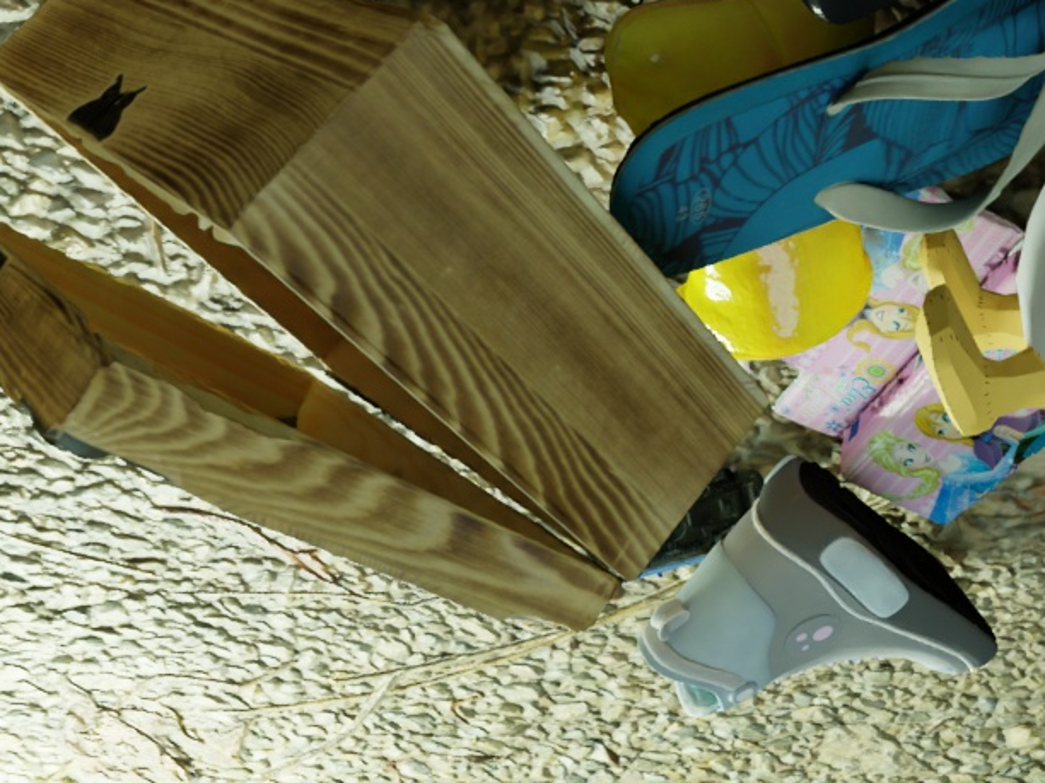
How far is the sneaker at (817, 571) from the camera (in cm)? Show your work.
Opposite edges: (765, 478), (987, 662)
Physical size across the view ≈ 17.5 cm
Size in pixels = √((987 − 765)² + (662 − 478)²) = 288 px
Focal length ≈ 1570 px
Distance from the camera = focal length × physical size / size in pixels = 1570 × 17.5 / 288 = 95.4 cm
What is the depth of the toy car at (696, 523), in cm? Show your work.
Opposite edges: (748, 468), (663, 574)
Physical size across the view ≈ 8.4 cm
Size in pixels = √((748 − 663)² + (574 − 468)²) = 136 px
Distance from the camera = focal length × physical size / size in pixels = 1570 × 8.4 / 136 = 97.0 cm
